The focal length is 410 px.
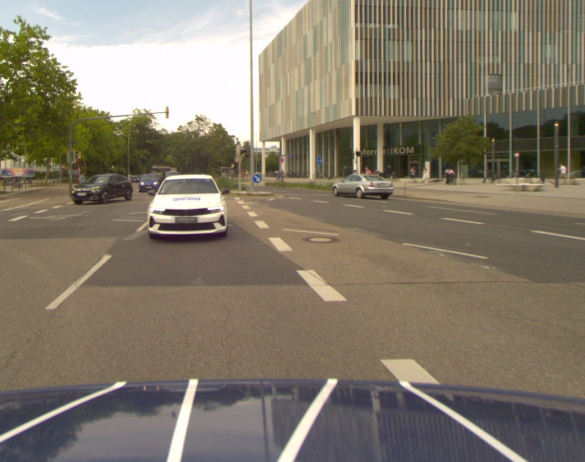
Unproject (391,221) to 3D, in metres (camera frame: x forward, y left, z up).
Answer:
(14.28, -2.93, 0.37)

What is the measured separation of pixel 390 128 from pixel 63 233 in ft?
193

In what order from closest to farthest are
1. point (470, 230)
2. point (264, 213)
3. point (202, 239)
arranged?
point (202, 239) < point (470, 230) < point (264, 213)

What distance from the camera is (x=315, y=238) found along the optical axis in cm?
1022

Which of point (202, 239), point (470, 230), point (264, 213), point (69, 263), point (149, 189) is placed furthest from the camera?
point (149, 189)

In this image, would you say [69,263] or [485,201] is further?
[485,201]

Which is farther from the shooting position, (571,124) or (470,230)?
(571,124)

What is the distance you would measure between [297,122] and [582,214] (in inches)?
2179

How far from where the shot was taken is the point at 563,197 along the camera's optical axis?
25.4 meters

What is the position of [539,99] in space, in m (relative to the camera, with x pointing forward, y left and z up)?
(52.03, -26.41, 14.95)

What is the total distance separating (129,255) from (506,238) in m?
8.82

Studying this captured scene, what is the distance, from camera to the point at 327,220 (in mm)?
14115

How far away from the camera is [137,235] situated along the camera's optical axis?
10137 millimetres

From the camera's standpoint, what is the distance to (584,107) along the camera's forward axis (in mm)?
50244

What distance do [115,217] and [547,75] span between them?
62545 mm

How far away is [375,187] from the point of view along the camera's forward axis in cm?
2334

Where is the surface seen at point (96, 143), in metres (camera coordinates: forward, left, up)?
(49.03, 25.82, 11.30)

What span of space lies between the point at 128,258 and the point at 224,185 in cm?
2530

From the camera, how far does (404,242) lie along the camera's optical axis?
10.0 meters

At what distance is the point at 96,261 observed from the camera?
23.9 ft

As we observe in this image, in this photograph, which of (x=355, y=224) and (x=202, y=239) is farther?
(x=355, y=224)

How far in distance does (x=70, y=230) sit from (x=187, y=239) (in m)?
4.06

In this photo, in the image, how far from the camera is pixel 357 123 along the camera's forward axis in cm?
5260
